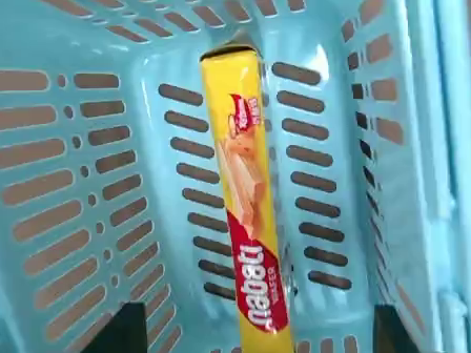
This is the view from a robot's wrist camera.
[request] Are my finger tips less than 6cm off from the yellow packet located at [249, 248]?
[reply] No.
